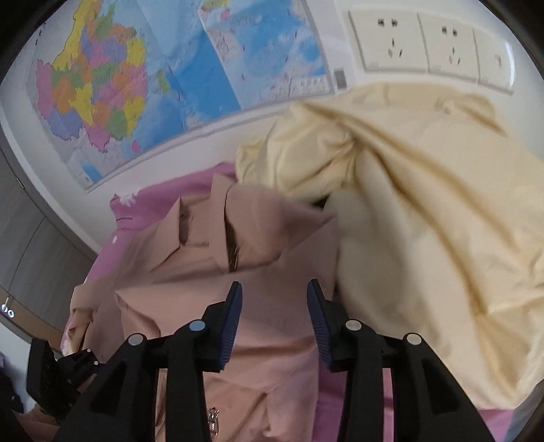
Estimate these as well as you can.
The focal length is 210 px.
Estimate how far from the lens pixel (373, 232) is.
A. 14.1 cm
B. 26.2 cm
A.
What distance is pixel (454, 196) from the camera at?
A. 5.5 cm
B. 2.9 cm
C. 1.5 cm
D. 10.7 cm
D.
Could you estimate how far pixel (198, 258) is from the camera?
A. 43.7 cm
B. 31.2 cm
B.
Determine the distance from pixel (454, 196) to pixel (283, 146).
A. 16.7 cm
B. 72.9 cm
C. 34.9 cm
A.
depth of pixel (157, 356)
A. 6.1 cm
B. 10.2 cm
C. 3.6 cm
A.
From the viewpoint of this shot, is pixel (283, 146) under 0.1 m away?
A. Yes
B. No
B.
